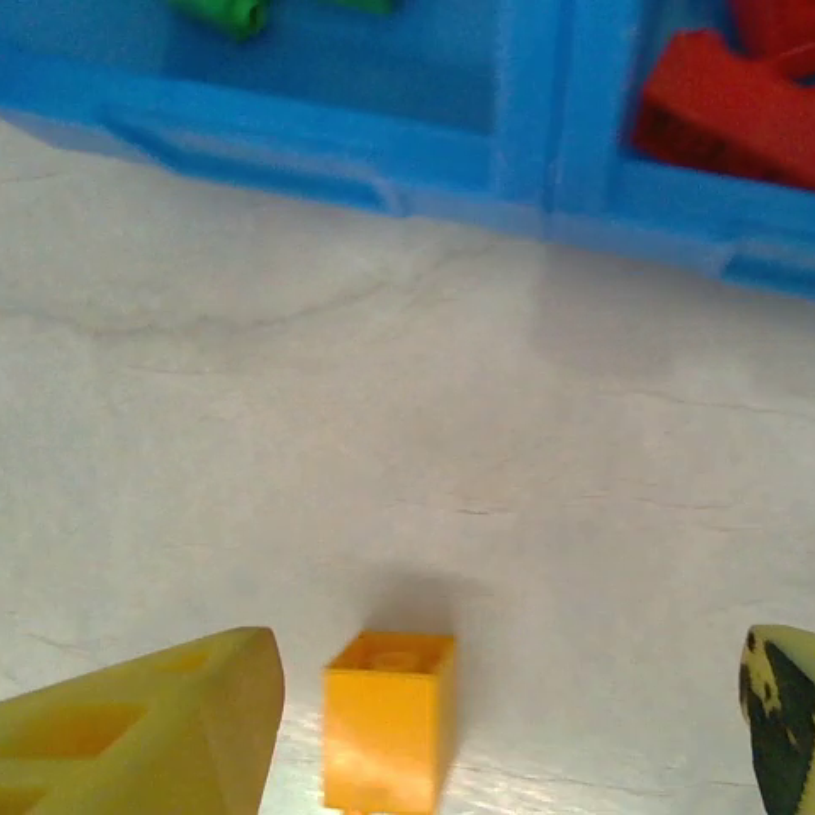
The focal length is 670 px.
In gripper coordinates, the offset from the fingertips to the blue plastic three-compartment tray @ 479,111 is 8 mm left, 65 mm up and 155 mm forward.
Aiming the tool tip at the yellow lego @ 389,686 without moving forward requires 31 mm left and 72 mm down.
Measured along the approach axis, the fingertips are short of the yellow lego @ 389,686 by 58 mm.
